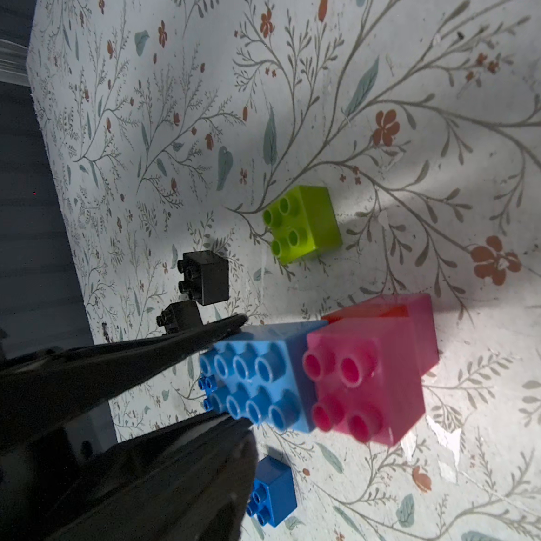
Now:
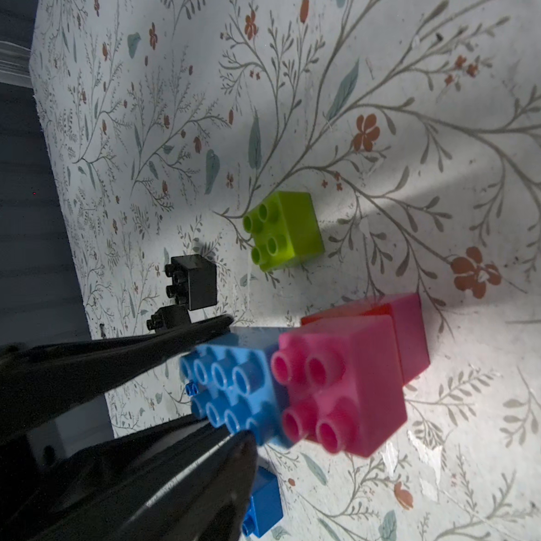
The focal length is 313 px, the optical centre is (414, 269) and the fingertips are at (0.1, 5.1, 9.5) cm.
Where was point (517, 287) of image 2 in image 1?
[536, 273]
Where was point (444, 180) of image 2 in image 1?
[465, 172]
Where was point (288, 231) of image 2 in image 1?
[309, 224]
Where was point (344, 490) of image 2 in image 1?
[361, 476]
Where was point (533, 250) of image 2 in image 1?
out of view
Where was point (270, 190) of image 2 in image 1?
[286, 185]
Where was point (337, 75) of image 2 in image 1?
[357, 72]
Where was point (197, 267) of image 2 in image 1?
[210, 262]
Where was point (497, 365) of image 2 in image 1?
[516, 348]
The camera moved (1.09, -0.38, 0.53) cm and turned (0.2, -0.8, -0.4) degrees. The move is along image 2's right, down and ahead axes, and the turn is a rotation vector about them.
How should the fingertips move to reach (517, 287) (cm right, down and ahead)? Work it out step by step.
Match in image 1: (536, 273)
Lens distortion: small
Without the rotation = (536, 273) rotated by (-0.2, 0.8, 0.4) degrees = (541, 275)
Disparity in x = 541 - 517 = 24 px
Pixels from centre = 541 - 414 = 127 px
Depth = (focal length × move right - pixels from centre × move ahead) / disparity = (313 × 1.09 - 127 × 0.53) / 24 = (341.17 - 67.31) / 24 = 273.86 / 24 = 11.4 cm
Right of the camera = (x - centre x) × depth / focal length = (517 - 414) × 11.4 / 313 = 3.8 cm
Down from the camera = (y - centre y) × depth / focal length = (287 - 269) × 11.4 / 313 = 0.7 cm
Offset = (right, down, depth) - fingertips = (3.8, 0.7, 11.4) - (0.1, 5.1, 9.5) = (3.7, -4.4, 1.9) cm
Between the fingers? no
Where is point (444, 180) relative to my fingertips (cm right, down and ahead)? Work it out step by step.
Match in image 1: (465, 172)
Lens distortion: small
Without the rotation = (465, 172) rotated by (-0.2, 0.8, 0.4) degrees = (470, 173)
Disparity in x = 470 - 444 = 26 px
Pixels from centre = 470 - 414 = 56 px
Depth = (focal length × move right - pixels from centre × move ahead) / disparity = (313 × 1.09 - 56 × 0.53) / 26 = (341.17 - 29.68) / 26 = 311.49 / 26 = 12.0 cm
Right of the camera ≈ 1.2 cm
Down from the camera ≈ -3.2 cm
Offset = (right, down, depth) - fingertips = (1.2, -3.2, 12.0) - (0.1, 5.1, 9.5) = (1.1, -8.3, 2.5) cm
Between the fingers? no
